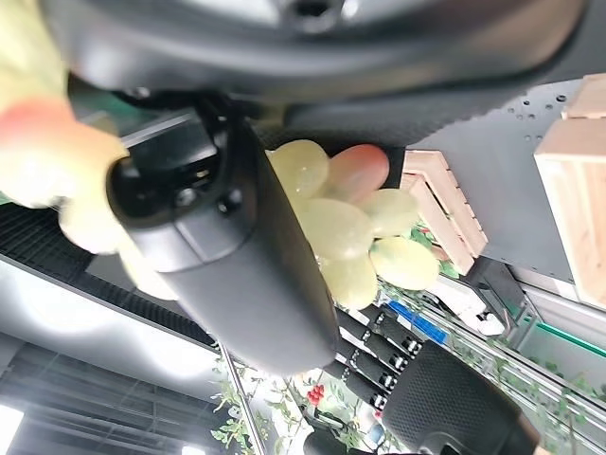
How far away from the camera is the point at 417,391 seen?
0.791 feet

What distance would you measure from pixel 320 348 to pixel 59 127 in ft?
0.30

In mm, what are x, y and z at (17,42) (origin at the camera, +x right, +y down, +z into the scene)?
(-72, -50, 70)

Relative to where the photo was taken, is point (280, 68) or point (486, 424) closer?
point (280, 68)

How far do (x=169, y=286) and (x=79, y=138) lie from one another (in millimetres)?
48

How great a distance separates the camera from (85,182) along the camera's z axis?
0.261ft

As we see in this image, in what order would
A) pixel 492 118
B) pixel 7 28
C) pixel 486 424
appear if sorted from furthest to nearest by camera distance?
pixel 492 118, pixel 486 424, pixel 7 28

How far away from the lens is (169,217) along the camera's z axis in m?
0.05

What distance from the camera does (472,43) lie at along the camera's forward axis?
0.05 meters

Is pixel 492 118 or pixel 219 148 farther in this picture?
pixel 492 118

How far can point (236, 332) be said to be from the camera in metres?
0.07

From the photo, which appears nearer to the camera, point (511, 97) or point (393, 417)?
point (511, 97)

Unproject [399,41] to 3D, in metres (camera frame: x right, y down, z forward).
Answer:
(0.016, -0.031, 0.045)

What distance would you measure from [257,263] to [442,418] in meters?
0.24

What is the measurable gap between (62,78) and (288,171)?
0.225ft

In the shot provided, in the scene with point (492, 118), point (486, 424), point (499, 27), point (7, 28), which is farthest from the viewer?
point (492, 118)

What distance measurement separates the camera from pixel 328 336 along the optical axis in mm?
83

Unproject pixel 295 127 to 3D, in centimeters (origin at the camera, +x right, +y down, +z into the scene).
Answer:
(-0.1, -2.8, 7.4)

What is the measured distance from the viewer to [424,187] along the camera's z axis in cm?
65.8

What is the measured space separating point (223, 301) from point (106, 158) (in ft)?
0.16

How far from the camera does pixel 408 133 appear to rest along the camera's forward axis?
0.09m

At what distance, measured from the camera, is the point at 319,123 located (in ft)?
0.24

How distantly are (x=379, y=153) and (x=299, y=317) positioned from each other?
7.2 centimetres
